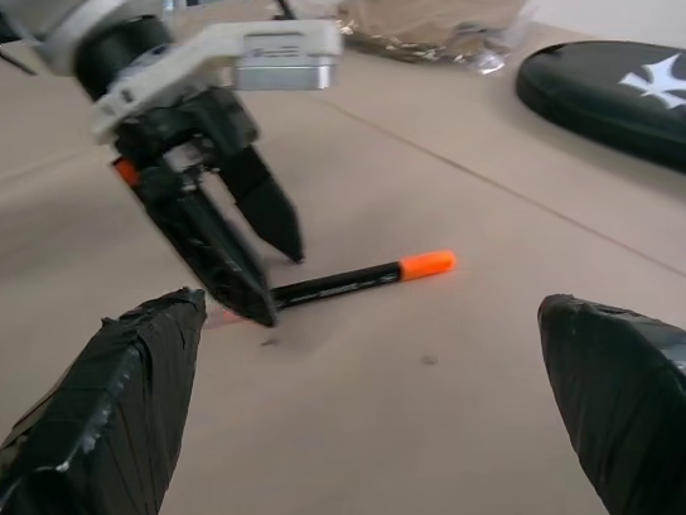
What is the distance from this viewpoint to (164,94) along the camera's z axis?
19.8 cm

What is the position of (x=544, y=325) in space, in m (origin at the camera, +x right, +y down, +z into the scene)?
(0.040, 0.013, 0.100)

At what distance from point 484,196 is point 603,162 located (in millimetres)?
106

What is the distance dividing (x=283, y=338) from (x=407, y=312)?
0.214 feet

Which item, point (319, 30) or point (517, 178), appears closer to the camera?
point (319, 30)

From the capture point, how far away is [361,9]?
56.3 centimetres

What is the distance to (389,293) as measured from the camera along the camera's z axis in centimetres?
26.7

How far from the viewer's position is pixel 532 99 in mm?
429

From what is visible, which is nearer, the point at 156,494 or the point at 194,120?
the point at 156,494

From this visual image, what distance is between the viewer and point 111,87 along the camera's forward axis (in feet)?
0.68

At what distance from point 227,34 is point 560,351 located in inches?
6.67

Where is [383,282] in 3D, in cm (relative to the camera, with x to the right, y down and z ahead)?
(2.2, 1.3, 26.8)

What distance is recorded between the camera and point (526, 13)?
58.5 centimetres

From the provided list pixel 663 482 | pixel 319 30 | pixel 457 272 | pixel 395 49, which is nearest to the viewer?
pixel 663 482

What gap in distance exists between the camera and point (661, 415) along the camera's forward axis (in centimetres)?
6.6

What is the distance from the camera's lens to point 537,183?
0.35 meters

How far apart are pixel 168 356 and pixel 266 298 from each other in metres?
0.14

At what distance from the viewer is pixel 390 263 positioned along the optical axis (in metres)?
0.27

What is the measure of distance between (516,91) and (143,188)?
0.38 m

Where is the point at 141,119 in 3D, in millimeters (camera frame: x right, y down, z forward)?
(-82, -56, 200)

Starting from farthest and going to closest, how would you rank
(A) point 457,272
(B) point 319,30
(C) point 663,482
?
(A) point 457,272 → (B) point 319,30 → (C) point 663,482

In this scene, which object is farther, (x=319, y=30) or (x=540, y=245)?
(x=540, y=245)

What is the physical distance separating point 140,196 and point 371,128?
0.816 feet
